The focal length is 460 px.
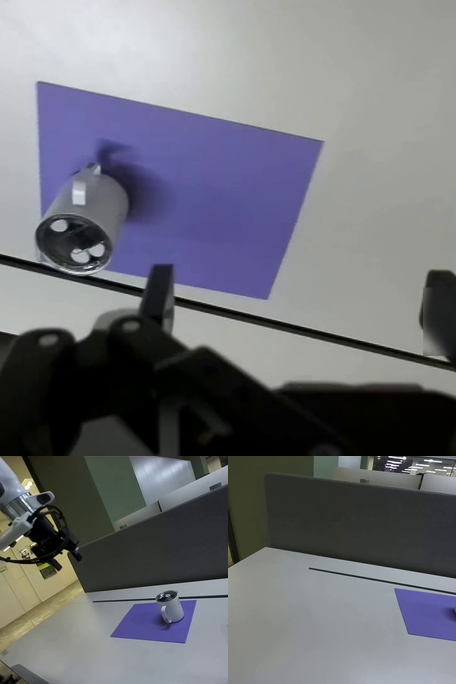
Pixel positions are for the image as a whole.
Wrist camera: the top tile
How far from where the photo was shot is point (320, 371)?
0.780 meters

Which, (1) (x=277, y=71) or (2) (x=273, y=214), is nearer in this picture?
(1) (x=277, y=71)

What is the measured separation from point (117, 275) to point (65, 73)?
29.1 cm

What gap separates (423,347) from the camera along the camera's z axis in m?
0.738

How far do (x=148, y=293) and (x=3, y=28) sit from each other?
1.479ft

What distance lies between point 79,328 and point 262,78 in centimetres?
48.8

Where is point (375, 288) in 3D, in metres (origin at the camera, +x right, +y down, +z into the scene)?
(0.209, 0.087, 0.669)

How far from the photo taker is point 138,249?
636 millimetres

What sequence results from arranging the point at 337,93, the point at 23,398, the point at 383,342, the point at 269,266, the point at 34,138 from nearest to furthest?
1. the point at 23,398
2. the point at 337,93
3. the point at 34,138
4. the point at 269,266
5. the point at 383,342

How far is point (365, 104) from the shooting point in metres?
0.509

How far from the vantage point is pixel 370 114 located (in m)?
0.516

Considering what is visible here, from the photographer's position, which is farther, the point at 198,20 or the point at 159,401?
the point at 198,20

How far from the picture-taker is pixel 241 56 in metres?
0.480

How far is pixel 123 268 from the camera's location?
25.95 inches

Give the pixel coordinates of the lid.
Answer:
(75, 243)

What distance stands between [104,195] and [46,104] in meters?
0.119

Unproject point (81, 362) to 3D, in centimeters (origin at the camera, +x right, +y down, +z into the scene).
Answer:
(-3.5, 3.2, 10.9)

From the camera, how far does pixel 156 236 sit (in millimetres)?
623
